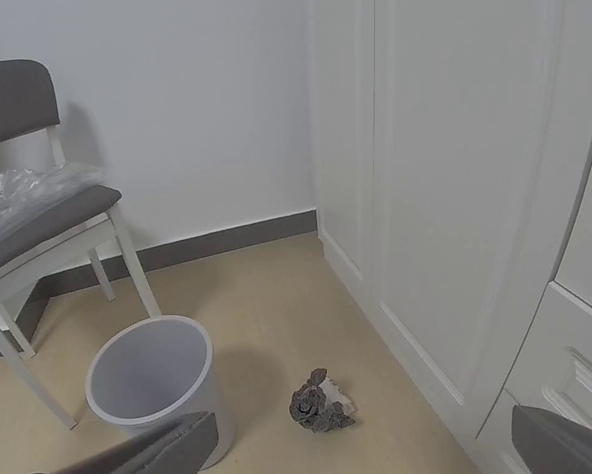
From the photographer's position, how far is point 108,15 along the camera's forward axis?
2.623ft

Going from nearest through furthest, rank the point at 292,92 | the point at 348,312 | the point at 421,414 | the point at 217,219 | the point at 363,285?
1. the point at 421,414
2. the point at 363,285
3. the point at 348,312
4. the point at 292,92
5. the point at 217,219

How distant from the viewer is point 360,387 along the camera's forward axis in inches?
26.43

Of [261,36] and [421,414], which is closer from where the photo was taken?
[421,414]

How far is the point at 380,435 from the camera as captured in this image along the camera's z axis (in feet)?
1.843

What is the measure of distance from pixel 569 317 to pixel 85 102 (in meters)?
1.243

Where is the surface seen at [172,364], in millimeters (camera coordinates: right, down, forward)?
(-264, 258, 630)

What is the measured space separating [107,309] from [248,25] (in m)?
1.017

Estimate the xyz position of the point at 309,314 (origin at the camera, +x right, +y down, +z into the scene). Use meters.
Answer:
(0.035, 0.220, 0.909)

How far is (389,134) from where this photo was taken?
514mm

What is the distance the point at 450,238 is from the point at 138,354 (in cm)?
60.1

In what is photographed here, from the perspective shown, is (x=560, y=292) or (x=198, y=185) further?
(x=198, y=185)

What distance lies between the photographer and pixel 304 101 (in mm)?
1083

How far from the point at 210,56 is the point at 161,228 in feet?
1.991

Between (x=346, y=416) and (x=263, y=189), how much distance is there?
85.4 cm

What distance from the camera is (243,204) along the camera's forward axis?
1201 millimetres

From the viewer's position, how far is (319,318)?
0.889 meters

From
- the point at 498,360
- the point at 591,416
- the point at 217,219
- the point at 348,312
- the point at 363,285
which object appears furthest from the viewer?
the point at 217,219

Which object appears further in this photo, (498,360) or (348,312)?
(348,312)

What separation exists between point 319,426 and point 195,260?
86.7 cm

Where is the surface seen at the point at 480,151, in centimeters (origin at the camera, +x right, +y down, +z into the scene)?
(20.8, -10.2, 32.4)

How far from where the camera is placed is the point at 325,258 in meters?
1.154

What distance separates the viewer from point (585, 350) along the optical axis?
0.214 m
